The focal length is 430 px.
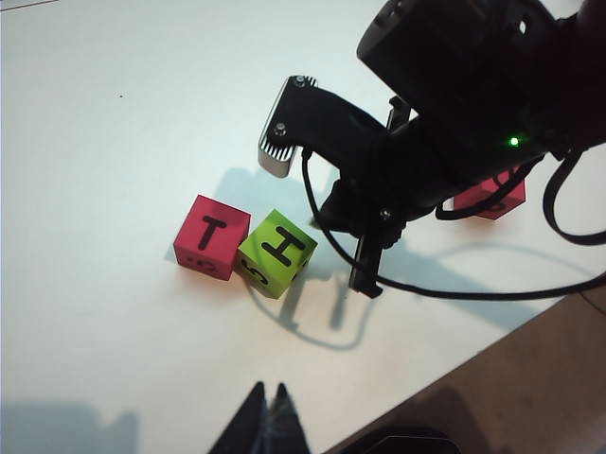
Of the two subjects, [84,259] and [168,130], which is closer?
[84,259]

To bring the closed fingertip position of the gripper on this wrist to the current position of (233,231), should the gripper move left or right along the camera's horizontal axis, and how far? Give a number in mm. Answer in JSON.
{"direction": "left", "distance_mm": 58}

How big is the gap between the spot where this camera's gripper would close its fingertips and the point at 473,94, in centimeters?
17.8

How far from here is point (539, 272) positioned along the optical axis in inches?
18.52

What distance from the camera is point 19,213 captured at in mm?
394

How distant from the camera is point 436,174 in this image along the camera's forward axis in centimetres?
26.1

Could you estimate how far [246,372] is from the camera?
0.377 meters

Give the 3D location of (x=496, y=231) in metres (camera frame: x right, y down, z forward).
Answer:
(0.207, 0.003, 0.482)

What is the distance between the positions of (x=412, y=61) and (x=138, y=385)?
32.2 cm

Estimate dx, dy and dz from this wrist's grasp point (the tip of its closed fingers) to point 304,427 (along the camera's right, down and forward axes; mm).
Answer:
(4, 132, 273)

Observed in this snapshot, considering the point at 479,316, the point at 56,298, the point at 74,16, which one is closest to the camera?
the point at 56,298

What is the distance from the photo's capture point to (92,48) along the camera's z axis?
1.565 ft

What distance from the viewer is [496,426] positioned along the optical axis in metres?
1.133

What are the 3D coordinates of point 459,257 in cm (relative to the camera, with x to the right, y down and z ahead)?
(15.9, 3.2, 46.0)

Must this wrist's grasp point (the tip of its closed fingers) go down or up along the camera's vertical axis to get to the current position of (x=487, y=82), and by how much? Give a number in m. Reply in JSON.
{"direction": "up", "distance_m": 0.107}

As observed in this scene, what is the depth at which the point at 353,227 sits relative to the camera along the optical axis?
13.36 inches

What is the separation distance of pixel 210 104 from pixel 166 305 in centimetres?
22.7

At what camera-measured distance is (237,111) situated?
480 mm

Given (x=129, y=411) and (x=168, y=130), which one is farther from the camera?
(x=168, y=130)

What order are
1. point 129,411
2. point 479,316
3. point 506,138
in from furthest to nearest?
point 479,316
point 129,411
point 506,138

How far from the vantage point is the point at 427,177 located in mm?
264

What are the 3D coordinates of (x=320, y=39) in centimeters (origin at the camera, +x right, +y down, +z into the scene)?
(1.2, -23.9, 54.5)

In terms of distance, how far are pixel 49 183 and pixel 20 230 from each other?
0.051 metres

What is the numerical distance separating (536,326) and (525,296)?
3.132 ft

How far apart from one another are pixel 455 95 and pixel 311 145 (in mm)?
94

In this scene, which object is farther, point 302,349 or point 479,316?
point 479,316

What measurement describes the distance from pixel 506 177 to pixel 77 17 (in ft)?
1.655
